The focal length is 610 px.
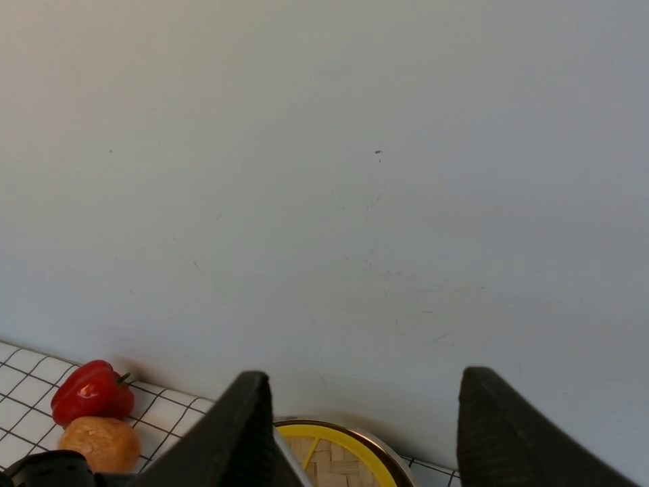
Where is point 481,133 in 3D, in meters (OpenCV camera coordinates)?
(0.115, -0.081, 0.451)

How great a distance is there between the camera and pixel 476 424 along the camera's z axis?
0.339 feet

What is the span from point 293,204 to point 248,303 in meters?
0.154

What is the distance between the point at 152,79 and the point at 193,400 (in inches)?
17.33

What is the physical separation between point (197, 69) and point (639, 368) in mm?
449

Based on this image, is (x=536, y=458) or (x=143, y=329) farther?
(x=143, y=329)

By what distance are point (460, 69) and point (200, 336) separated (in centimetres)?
45.0

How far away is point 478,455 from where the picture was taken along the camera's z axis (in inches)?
4.06

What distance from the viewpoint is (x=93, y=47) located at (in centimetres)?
53.8

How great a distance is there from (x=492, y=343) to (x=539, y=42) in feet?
0.908

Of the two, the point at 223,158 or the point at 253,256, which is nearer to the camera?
the point at 223,158

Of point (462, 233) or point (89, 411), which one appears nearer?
point (462, 233)

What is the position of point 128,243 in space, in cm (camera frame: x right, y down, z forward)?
(-21.3, 0.0, 67.6)

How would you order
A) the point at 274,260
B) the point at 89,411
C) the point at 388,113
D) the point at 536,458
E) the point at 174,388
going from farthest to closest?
1. the point at 174,388
2. the point at 89,411
3. the point at 274,260
4. the point at 388,113
5. the point at 536,458

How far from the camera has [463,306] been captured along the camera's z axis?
0.551 m

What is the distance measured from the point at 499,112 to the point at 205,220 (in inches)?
12.05

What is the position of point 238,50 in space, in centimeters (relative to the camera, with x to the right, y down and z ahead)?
(-6.7, -15.1, 48.6)

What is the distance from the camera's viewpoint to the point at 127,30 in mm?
514

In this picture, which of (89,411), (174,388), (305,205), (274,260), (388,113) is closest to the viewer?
(388,113)

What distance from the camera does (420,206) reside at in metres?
0.506

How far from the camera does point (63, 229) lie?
70.6 cm

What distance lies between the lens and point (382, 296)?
58.1cm

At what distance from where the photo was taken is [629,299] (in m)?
0.483
